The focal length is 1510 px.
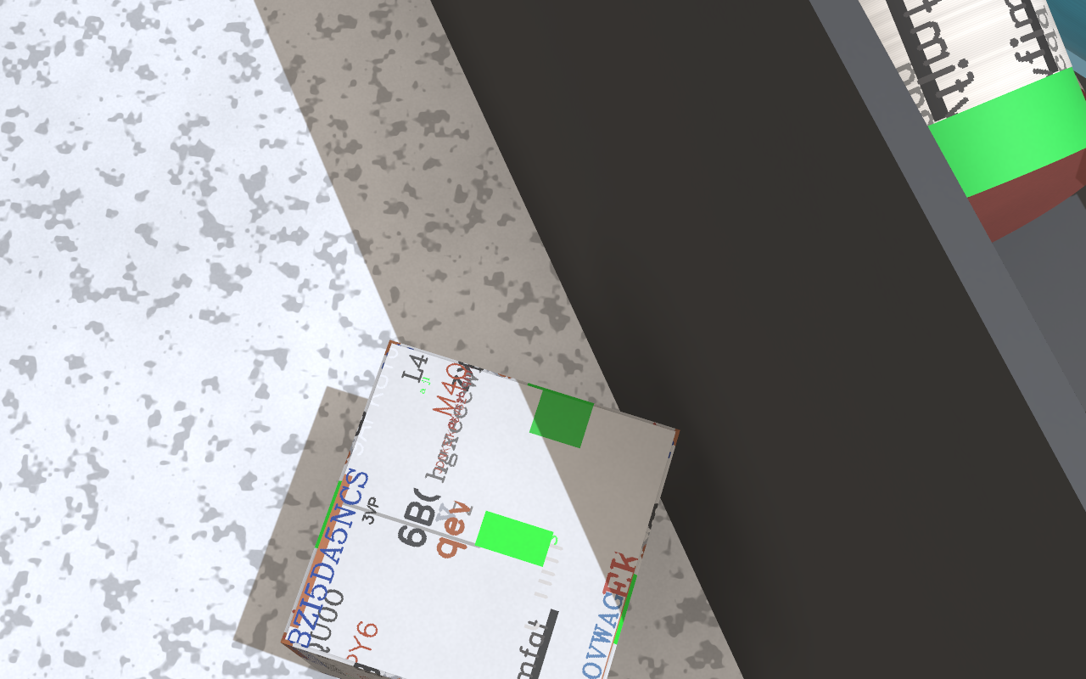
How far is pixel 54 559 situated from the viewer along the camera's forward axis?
0.367m

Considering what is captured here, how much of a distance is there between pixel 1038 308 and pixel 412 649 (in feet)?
0.640

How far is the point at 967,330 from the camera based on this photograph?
163mm

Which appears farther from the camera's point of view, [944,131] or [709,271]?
[944,131]

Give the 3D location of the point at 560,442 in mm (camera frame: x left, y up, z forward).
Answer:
(-4, -21, 304)

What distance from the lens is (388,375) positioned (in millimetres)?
307

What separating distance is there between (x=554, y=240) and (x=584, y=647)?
0.392ft

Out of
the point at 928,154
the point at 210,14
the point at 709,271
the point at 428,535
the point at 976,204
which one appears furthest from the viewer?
the point at 210,14

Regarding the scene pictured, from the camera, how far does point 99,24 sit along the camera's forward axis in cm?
40.9

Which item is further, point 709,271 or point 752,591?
point 752,591

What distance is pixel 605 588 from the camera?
0.296 metres

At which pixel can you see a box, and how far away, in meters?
(479, 530), 0.298 meters

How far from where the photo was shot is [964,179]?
0.914 ft

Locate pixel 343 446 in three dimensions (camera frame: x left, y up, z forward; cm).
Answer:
(5.0, -2.7, 37.7)

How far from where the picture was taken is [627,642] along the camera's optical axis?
36.5 centimetres

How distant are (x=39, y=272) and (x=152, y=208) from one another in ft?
0.108

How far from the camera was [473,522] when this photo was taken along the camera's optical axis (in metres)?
0.299

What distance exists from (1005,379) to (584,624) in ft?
0.491
